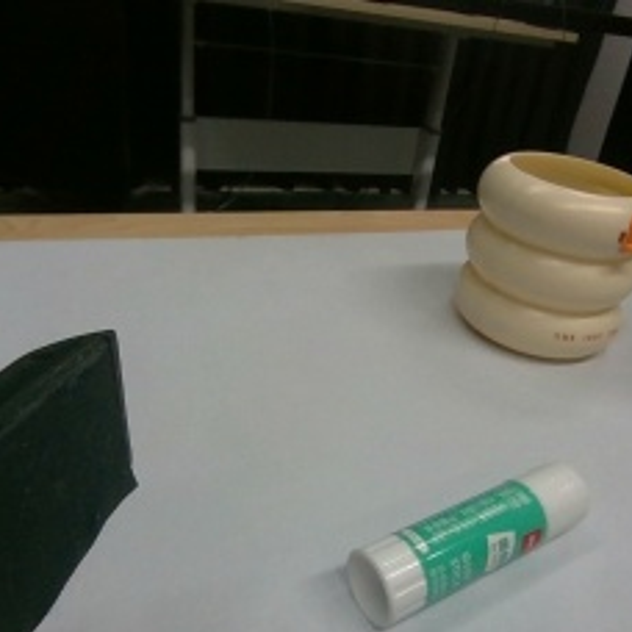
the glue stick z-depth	187 millimeters
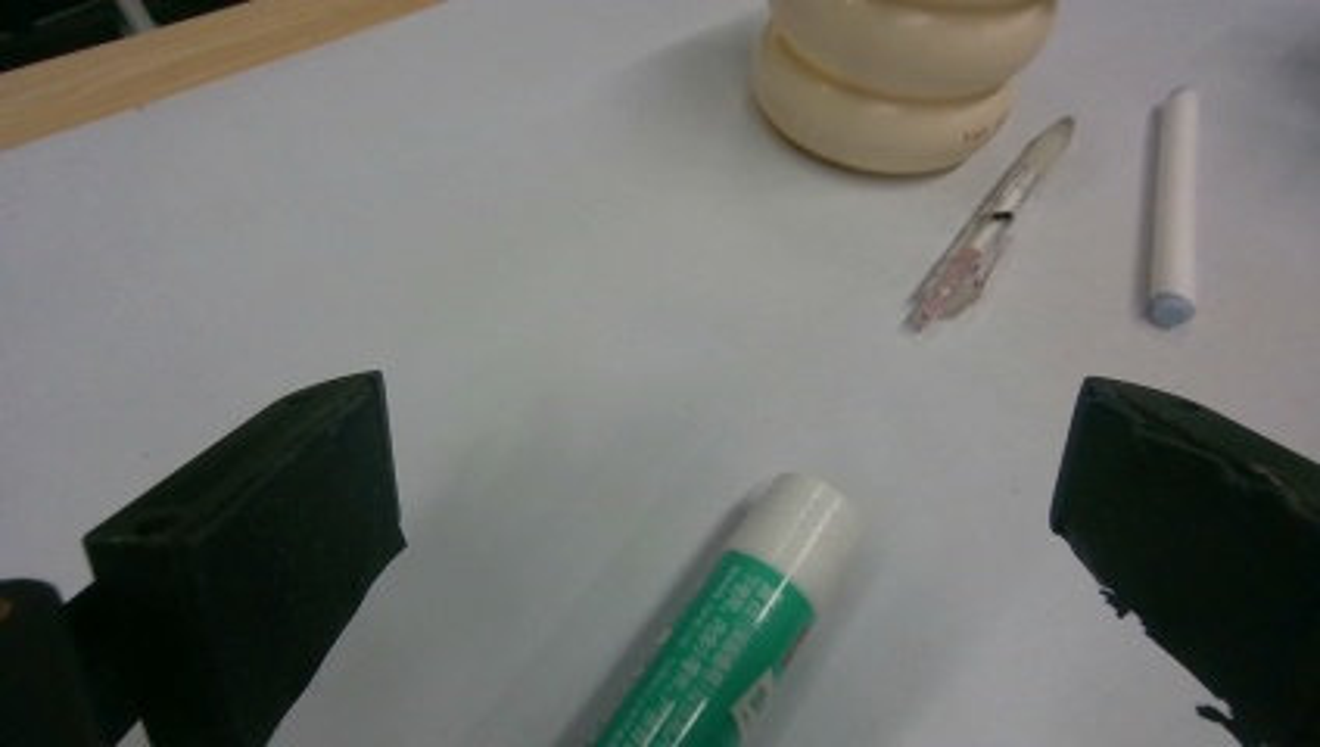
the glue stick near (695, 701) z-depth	125 millimeters
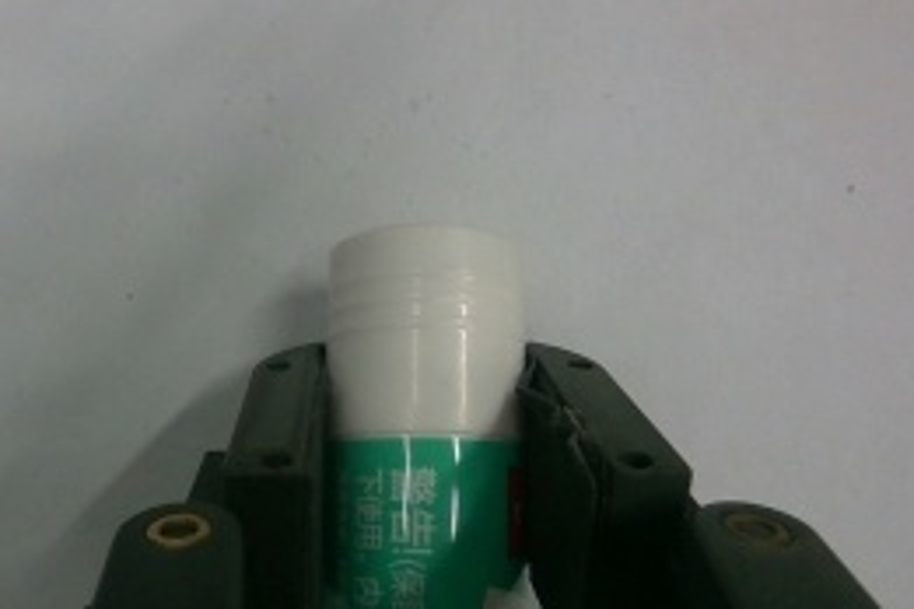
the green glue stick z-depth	74 millimeters
